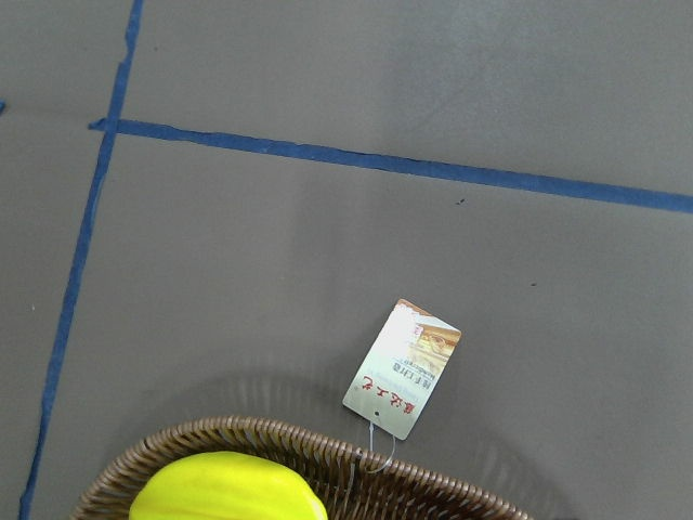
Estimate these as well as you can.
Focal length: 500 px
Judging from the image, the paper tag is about 7.0 centimetres long.
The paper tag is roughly 4.3 centimetres across.
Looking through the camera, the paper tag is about 29.0 centimetres away.
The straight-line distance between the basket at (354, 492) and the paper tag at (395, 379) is 6.6 centimetres.
